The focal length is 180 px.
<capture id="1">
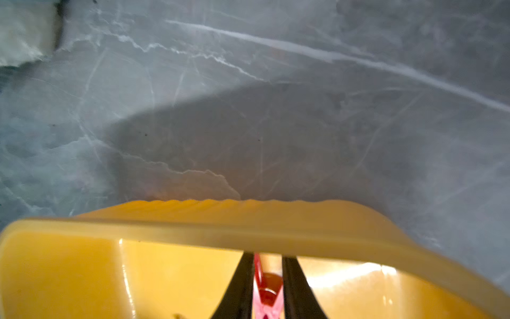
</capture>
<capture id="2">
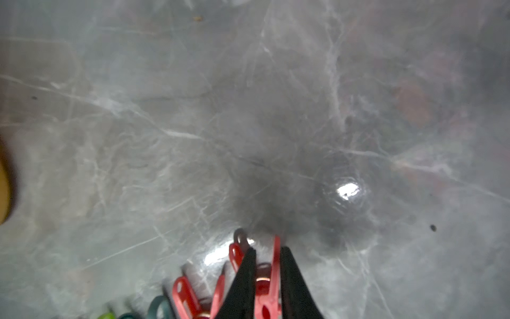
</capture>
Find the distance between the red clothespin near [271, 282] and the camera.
Its depth is about 105 millimetres.

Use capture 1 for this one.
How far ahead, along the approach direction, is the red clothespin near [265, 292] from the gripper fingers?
Estimated 8 millimetres.

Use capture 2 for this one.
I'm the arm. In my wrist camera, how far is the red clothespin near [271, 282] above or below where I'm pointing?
It's 21 millimetres down.

